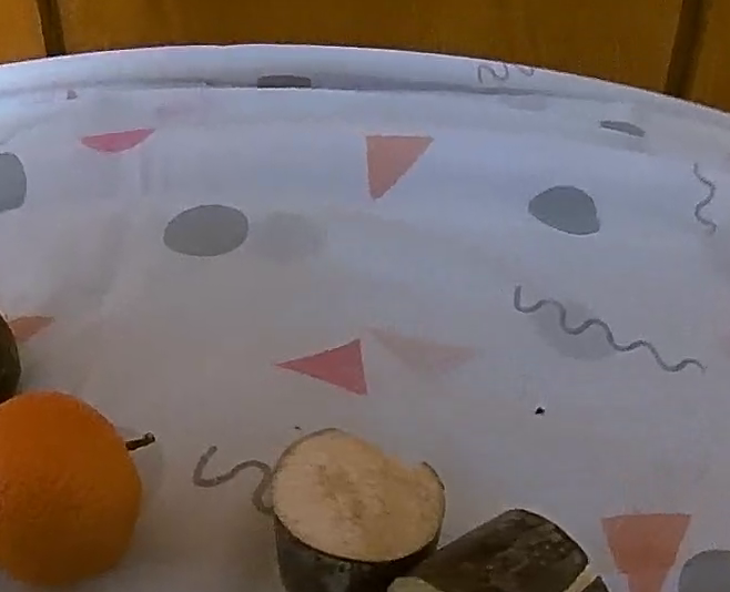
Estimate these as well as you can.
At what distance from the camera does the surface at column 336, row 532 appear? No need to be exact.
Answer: Close to 11 cm.
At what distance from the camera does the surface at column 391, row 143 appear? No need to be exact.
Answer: Close to 26 cm.
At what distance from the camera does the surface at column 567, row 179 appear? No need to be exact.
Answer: Close to 27 cm.
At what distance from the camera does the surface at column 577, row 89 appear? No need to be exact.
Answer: Close to 39 cm.
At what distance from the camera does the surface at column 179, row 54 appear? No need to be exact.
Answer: Close to 38 cm.
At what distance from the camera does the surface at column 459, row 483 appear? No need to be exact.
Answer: Close to 16 cm.
